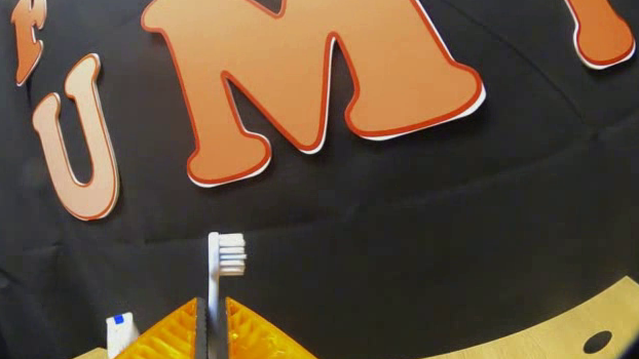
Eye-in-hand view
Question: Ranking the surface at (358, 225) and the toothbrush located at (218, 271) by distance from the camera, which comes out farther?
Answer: the surface at (358, 225)

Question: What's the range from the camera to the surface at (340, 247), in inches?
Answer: 14.5 in

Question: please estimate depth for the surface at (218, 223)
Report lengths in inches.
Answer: 15.7 in

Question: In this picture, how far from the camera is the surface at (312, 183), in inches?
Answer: 14.1 in

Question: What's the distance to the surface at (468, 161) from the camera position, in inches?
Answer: 12.5 in

